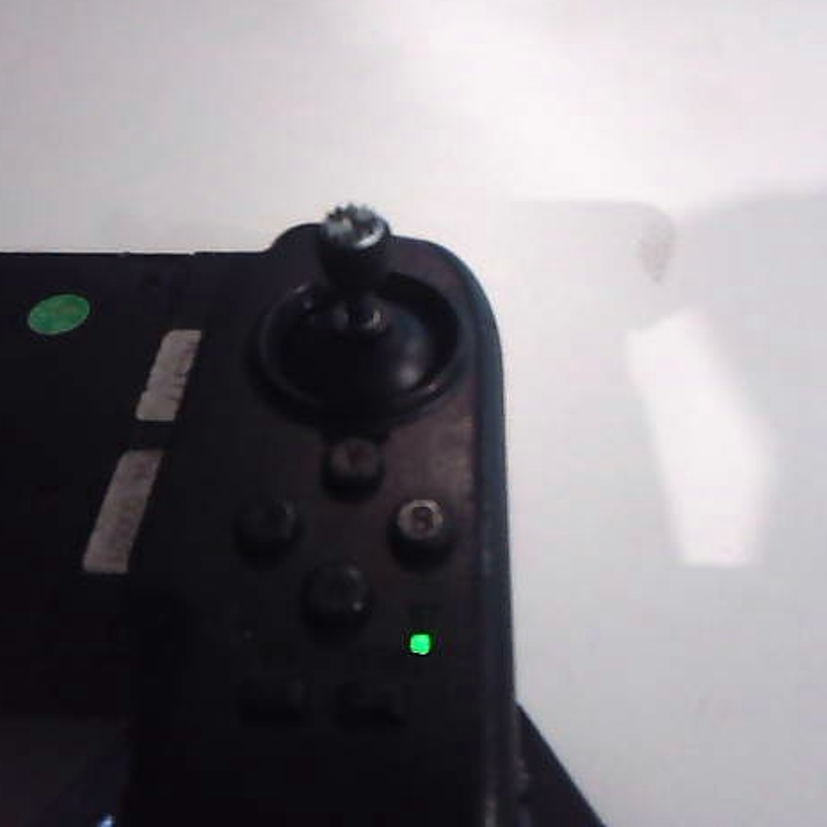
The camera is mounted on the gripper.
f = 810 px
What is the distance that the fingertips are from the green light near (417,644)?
about 0.02 m
